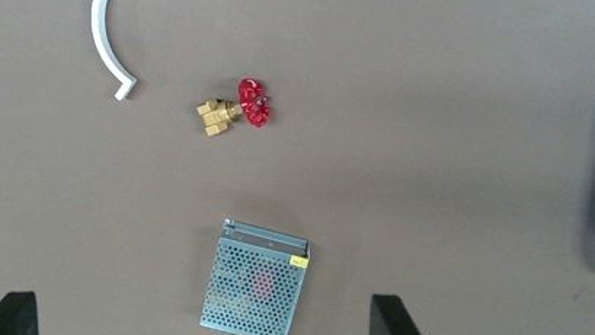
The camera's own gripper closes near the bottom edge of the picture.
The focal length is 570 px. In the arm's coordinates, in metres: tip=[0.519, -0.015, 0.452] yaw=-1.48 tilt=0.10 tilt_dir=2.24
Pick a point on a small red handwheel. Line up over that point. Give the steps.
Small red handwheel: pixel (252, 92)
Going straight down, the gripper lands at: (265, 112)
Offset right in the image ~ -0.013 m
Offset up in the image ~ 0.021 m
Image right, in the arm's axes = (cos(yaw), sin(yaw)) = (cos(-1.48), sin(-1.48)) = (0.091, -0.996)
Image up, in the arm's axes = (-sin(yaw), cos(yaw)) = (0.996, 0.091)
Move = offset right * image right + offset up * image up = -0.013 * (0.091, -0.996) + 0.021 * (0.996, 0.091) = (0.020, 0.015) m
Goal = tip + move = (0.519, -0.015) + (0.020, 0.015) = (0.539, 0.000) m
Distance to move = sqrt(0.020**2 + 0.015**2) = 0.025 m
Lined up already (within 0.02 m)? 0.025 >= 0.02, so no
